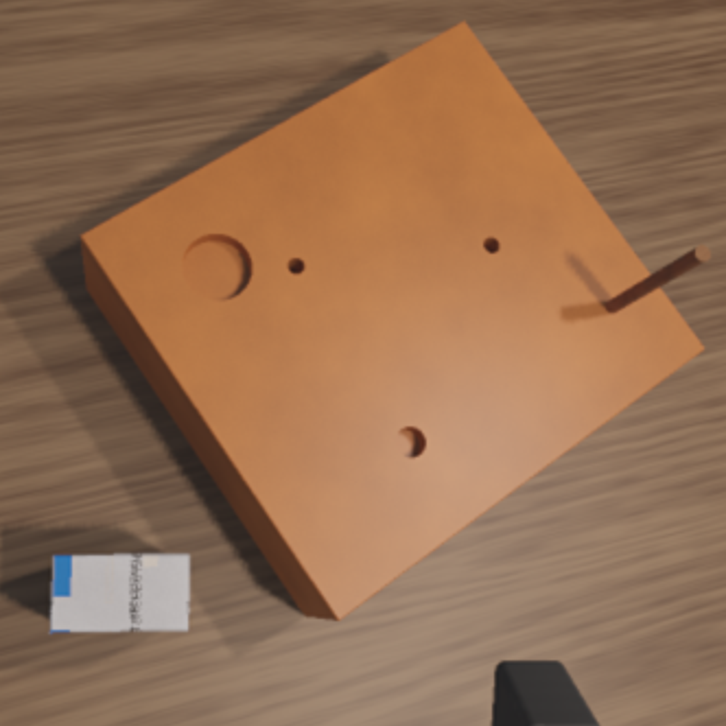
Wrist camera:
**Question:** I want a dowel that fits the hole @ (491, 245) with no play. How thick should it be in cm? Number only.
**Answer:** 0.8

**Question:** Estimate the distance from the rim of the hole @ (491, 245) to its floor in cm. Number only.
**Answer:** 1.0

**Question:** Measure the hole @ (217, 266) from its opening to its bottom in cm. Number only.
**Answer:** 0.9

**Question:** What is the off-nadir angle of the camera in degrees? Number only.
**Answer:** 20

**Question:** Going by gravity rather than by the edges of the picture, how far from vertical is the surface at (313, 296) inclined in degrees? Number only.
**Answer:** 90

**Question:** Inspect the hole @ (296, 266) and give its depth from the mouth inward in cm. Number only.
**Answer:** 1.4

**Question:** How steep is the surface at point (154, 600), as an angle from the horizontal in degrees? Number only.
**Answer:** 0

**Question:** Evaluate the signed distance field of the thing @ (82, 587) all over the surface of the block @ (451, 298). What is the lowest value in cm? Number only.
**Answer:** 3.4

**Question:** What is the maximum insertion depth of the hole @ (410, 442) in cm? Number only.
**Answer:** 0.9

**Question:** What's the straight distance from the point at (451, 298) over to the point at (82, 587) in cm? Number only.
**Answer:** 19.0

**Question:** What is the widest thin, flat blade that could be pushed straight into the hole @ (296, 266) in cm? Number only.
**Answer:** 0.7

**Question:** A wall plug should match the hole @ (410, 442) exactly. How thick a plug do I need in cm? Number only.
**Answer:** 1.3

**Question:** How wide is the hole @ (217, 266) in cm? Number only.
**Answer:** 2.9

